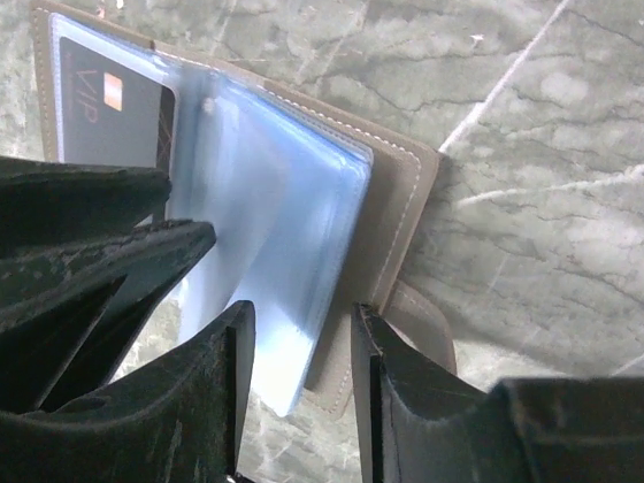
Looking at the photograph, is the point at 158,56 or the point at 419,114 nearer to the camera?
the point at 419,114

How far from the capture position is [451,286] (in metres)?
0.150

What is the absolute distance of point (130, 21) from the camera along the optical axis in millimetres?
172

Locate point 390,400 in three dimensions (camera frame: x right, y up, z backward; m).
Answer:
(0.010, -0.024, -0.076)

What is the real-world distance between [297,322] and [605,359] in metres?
0.093

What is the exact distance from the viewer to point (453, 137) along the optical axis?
134mm

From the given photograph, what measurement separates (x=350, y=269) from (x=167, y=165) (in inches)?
2.87

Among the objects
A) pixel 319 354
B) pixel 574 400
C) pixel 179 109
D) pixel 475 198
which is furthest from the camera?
pixel 319 354

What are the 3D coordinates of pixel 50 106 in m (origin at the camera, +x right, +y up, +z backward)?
(-0.113, 0.056, -0.206)

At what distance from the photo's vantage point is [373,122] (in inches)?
5.64

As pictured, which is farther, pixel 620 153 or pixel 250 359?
pixel 250 359

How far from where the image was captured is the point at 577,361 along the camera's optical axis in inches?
5.50

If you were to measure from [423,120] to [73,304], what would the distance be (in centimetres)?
10.1

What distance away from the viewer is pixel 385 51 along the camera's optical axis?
0.441ft

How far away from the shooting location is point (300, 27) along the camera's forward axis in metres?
0.143

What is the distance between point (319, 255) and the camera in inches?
6.10

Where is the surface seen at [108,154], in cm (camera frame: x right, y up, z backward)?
(-8.1, 3.3, -18.9)

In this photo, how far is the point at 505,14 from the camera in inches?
4.64

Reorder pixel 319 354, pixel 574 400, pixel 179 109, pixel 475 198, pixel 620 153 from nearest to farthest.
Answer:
1. pixel 574 400
2. pixel 620 153
3. pixel 475 198
4. pixel 179 109
5. pixel 319 354

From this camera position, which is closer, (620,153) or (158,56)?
(620,153)

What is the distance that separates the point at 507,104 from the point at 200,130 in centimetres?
9.6

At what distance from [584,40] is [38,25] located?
19.1 cm

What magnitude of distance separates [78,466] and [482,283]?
120mm
